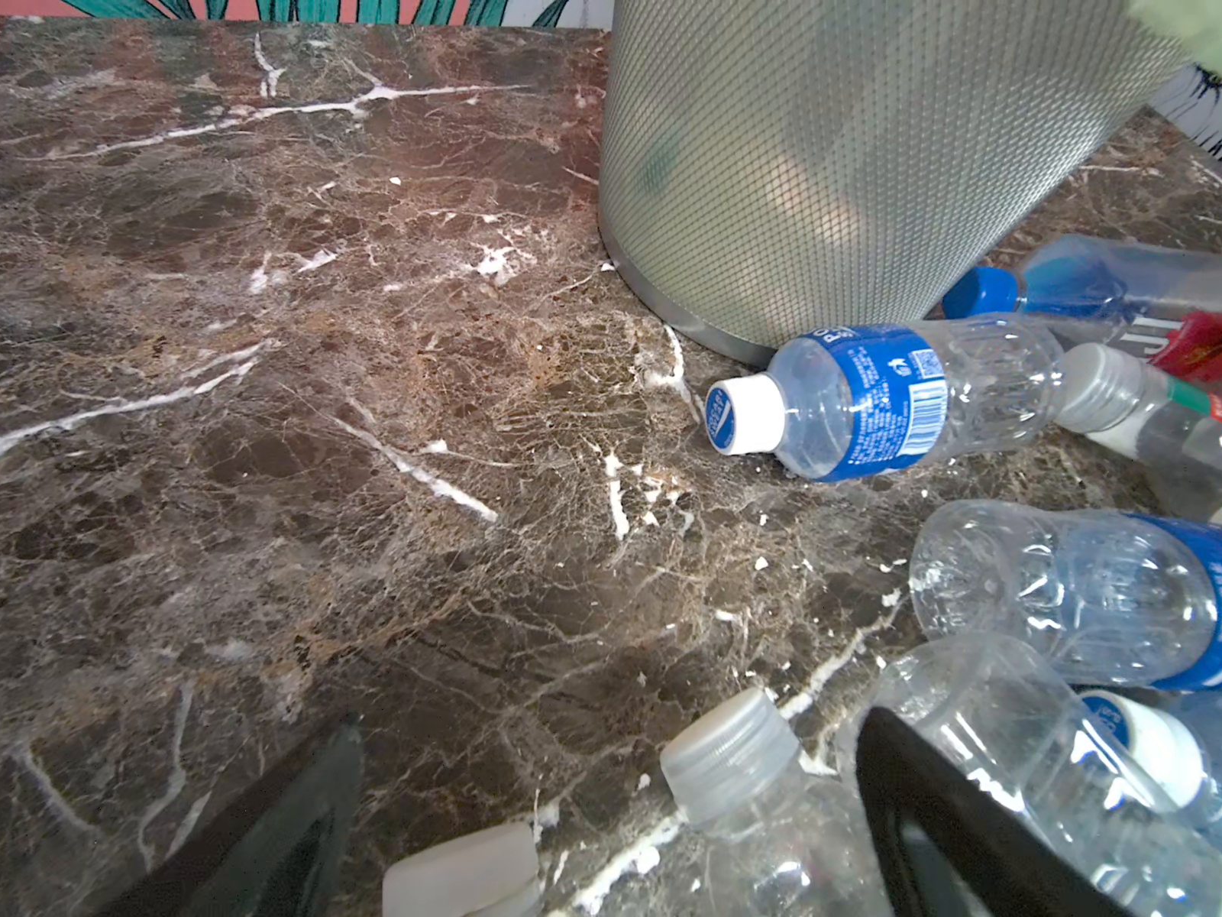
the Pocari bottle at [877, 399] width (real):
0.057 metres
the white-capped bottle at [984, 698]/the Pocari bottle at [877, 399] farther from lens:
The Pocari bottle
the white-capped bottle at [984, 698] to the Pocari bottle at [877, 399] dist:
0.101 metres
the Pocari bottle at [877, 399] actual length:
0.162 metres
